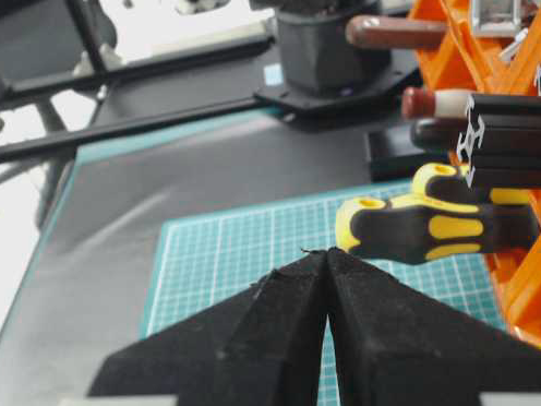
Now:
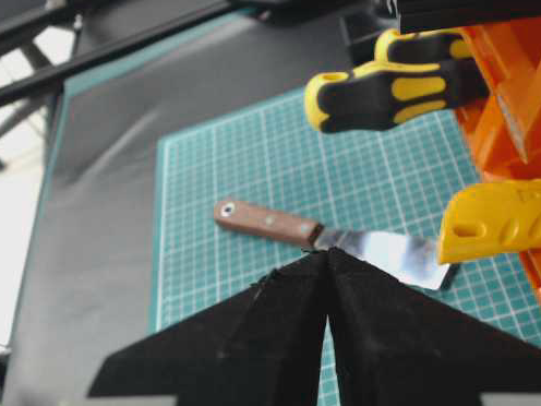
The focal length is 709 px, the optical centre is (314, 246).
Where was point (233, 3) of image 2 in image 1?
[260, 101]
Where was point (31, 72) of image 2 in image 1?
[45, 133]
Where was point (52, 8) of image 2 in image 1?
[79, 75]
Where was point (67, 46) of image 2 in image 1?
[87, 114]
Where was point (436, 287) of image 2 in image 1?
out of view
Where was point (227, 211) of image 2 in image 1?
hidden
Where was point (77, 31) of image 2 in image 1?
[100, 101]
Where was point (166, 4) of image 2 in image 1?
[192, 91]
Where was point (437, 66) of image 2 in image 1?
[477, 208]
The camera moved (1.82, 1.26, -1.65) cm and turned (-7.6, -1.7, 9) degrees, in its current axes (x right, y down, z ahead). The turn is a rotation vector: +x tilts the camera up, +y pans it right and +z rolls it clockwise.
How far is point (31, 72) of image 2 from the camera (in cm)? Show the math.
Same point in image 1: (45, 133)
Lens distortion: small
Without the rotation = (45, 133) rotated by (7.6, 1.7, -9) degrees = (40, 79)
Parallax in x = 40 - 31 = 9 px, too small to triangulate
Depth by eye ~ 77.7 cm
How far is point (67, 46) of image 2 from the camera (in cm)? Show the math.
Same point in image 1: (87, 114)
Lens distortion: small
Without the rotation = (87, 114) rotated by (7.6, 1.7, -9) degrees = (78, 53)
Parallax in x = 78 - 67 = 11 px
Pixels from centre = 78 - 314 = -236 px
Depth = (focal length * move right - pixels from centre * move ahead) / parallax = (709 * 1.82 - (-236) * (-1.65)) / 11 = (1290.38 - 389.4) / 11 = 900.98 / 11 = 81.9 cm
